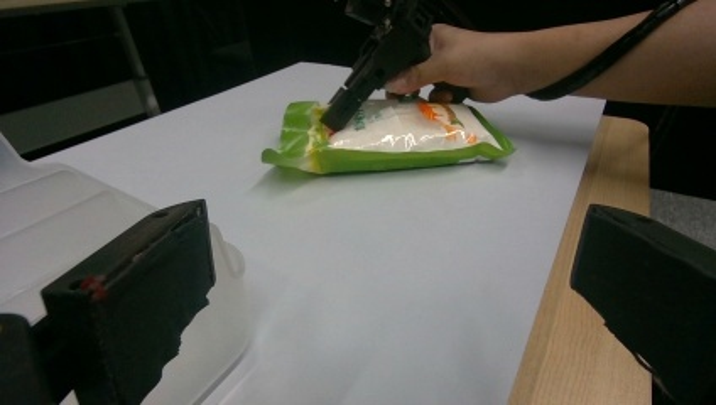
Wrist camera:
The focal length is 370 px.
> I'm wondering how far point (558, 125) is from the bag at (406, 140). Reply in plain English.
About 200 mm apart.
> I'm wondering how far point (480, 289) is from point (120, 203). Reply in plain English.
About 224 mm apart.
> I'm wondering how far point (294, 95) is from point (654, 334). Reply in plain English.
About 531 mm apart.
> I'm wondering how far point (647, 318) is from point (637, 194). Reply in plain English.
About 304 mm apart.
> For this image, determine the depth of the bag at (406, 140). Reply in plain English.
I'd estimate 327 mm.
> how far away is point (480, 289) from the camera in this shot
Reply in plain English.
216 mm.
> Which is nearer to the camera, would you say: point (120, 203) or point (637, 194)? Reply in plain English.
Should be point (120, 203).
